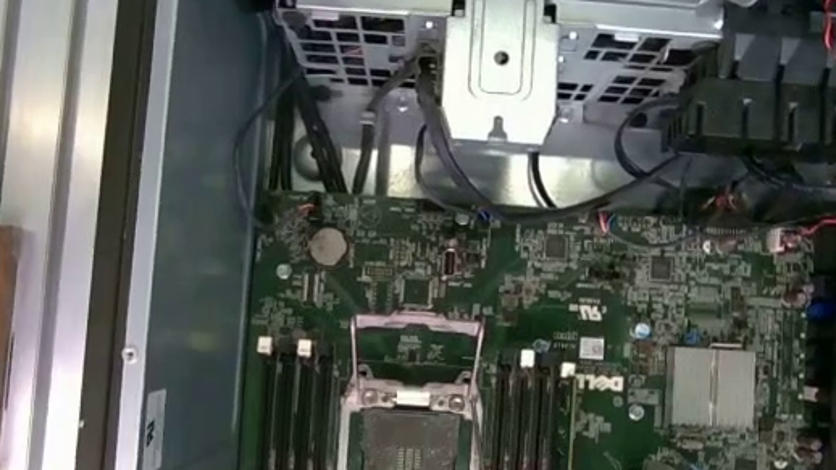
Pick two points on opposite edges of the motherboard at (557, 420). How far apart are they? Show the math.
Real span ≈ 30.5 cm
Endpoints: (244, 398), (813, 438)
Apparent span = √((813 − 244)² + (438 − 398)²) = 570 px
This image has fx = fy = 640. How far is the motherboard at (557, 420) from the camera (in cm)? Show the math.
Depth = focal length × real span ÷ apparent span = 640 × 30.5 ÷ 570 = 34.2 cm
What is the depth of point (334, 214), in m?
0.348
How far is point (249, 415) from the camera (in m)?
0.341
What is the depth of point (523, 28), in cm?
27.0
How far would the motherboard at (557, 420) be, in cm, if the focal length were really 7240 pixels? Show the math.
Depth = focal length × real span ÷ apparent span = 7240 × 30.5 ÷ 570 = 387.4 cm
